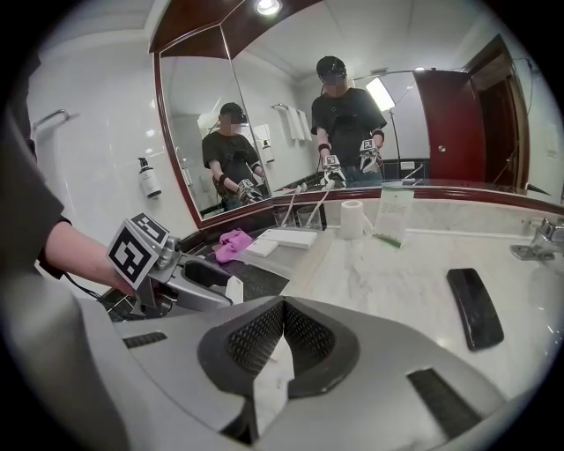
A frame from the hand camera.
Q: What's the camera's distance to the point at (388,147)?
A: 141.2cm
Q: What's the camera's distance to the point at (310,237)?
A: 35.2cm
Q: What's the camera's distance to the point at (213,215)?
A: 59.6cm
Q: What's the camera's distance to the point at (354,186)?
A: 38.6cm
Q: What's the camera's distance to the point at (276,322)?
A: 8.9cm
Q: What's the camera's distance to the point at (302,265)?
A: 28.7cm
